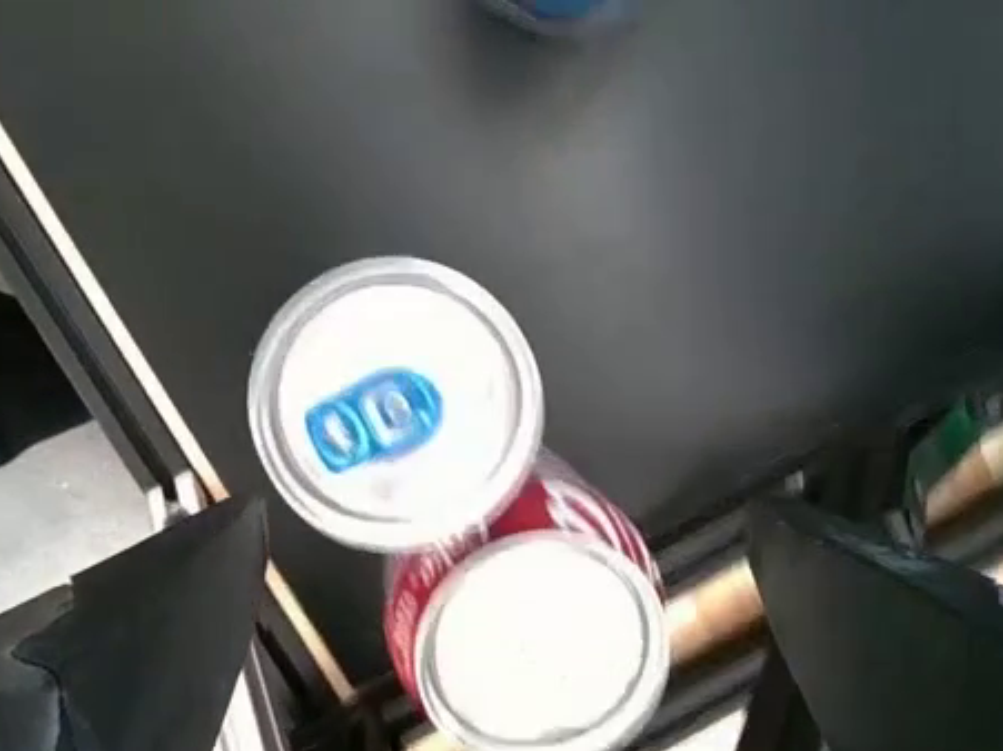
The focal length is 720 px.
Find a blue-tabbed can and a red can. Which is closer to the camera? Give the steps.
Blue-tabbed can: at (394, 401), depth: about 12.3 cm
Red can: at (530, 618), depth: about 14.8 cm
Comparison: 12.3 < 14.8
Closer to the camera: blue-tabbed can
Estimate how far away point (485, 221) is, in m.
0.25
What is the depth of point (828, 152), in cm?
25.5
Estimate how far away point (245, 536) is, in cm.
9.5
